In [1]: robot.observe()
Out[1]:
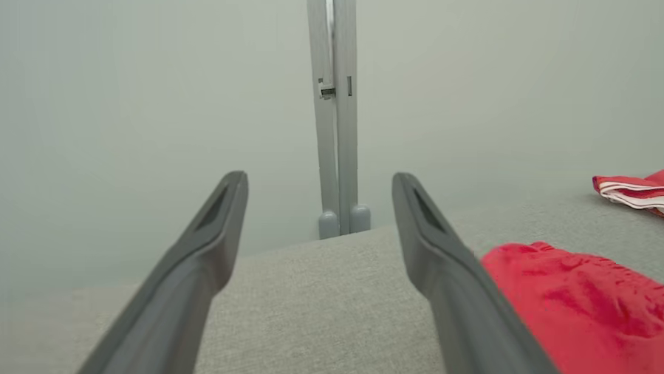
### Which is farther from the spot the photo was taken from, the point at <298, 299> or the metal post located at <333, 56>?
The metal post located at <333, 56>

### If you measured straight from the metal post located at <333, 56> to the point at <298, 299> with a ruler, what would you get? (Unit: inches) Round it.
17 inches

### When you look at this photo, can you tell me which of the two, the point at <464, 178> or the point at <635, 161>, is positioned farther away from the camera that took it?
The point at <635, 161>

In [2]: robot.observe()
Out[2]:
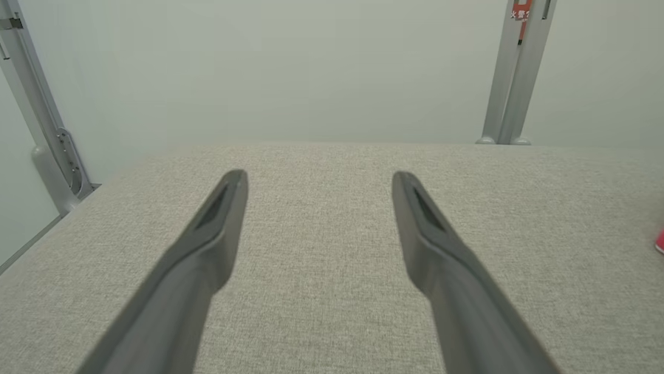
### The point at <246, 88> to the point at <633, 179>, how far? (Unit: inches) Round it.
25 inches

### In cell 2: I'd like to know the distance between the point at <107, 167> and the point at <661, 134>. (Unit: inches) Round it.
48 inches

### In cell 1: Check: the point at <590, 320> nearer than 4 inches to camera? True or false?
False

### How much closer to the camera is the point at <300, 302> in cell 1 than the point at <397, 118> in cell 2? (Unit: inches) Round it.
17 inches

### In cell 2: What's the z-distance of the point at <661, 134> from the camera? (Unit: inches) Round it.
28 inches

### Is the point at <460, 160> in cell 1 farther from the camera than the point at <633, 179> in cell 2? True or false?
True

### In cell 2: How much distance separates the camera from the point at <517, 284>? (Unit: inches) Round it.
10 inches

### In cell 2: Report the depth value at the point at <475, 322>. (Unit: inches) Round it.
3 inches

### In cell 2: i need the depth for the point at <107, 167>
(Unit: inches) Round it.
34 inches

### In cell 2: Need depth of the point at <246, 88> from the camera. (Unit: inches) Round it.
29 inches

